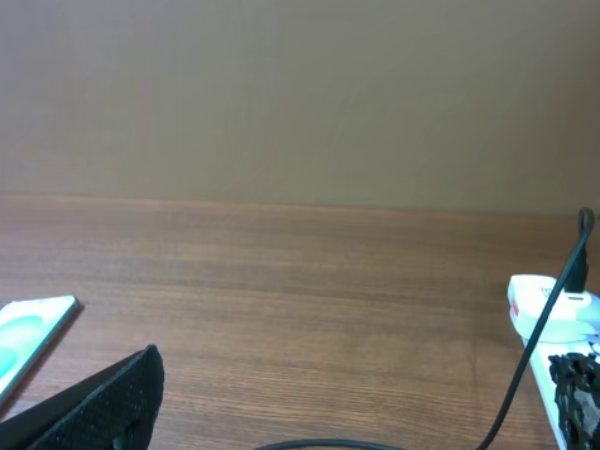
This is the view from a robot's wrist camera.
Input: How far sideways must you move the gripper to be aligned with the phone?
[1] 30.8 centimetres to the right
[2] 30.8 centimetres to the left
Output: 2
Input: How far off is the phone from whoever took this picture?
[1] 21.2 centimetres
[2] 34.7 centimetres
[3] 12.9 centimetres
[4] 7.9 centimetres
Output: 2
